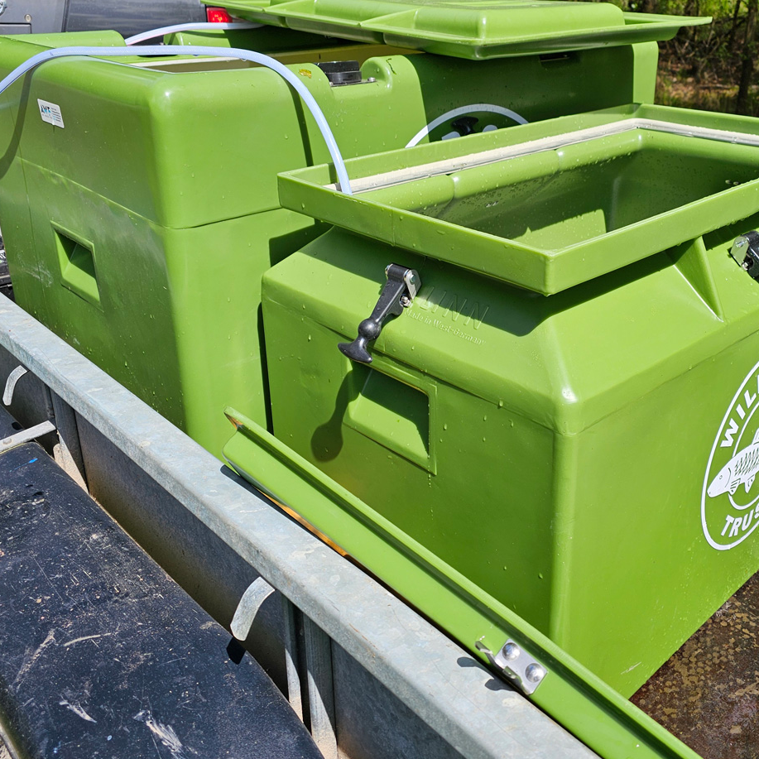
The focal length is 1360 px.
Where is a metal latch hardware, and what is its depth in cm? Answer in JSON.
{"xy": [383, 310], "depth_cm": 178.5}
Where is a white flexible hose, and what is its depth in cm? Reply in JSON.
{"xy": [180, 50], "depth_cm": 211.5}
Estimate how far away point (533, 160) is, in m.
2.142
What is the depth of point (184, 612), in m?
1.683
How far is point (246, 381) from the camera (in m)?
2.135
